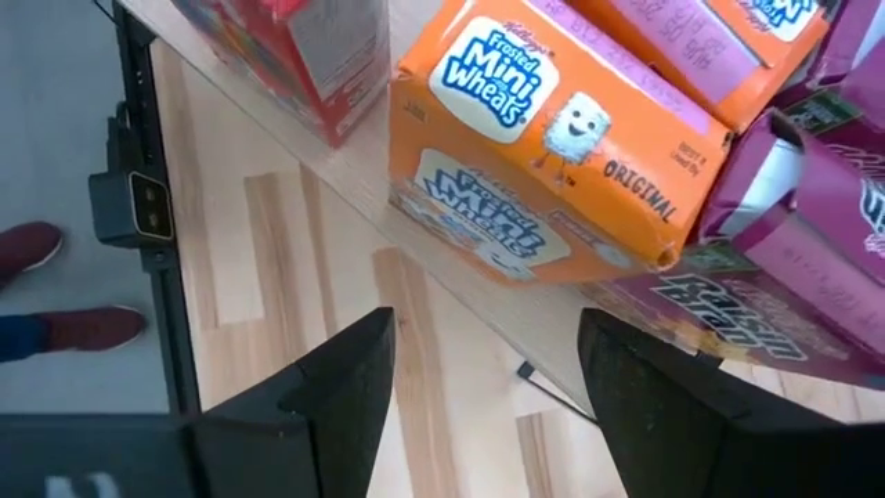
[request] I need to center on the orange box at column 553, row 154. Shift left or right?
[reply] right
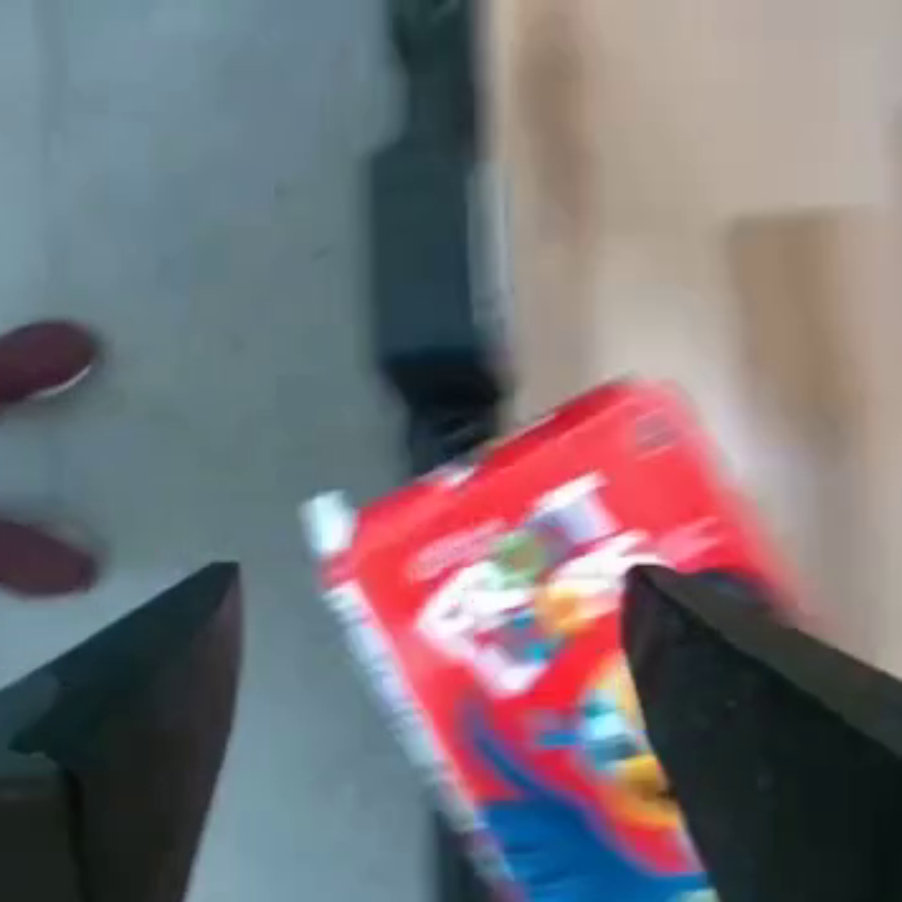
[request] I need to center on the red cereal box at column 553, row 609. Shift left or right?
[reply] right
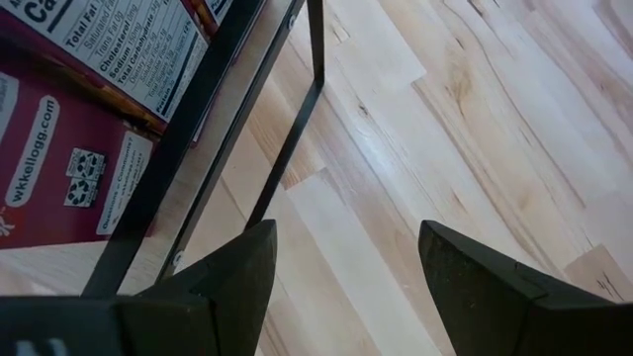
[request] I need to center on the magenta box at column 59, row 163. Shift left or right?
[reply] left
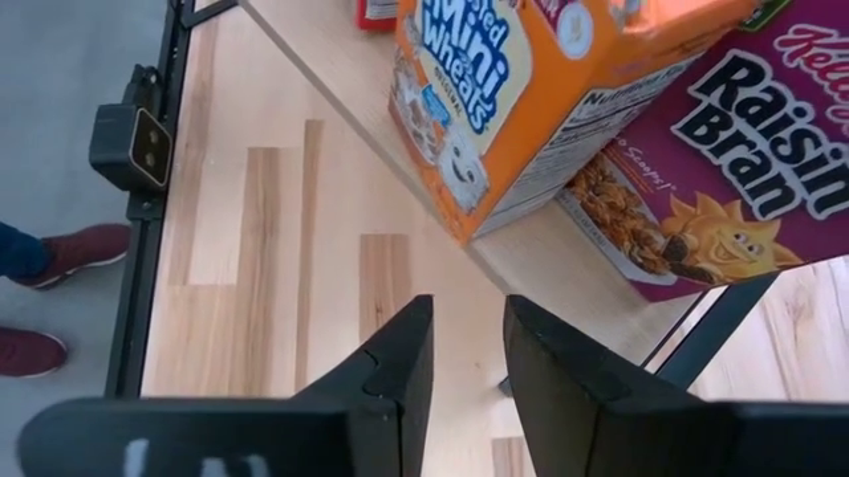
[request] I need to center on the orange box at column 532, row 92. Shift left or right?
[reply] right
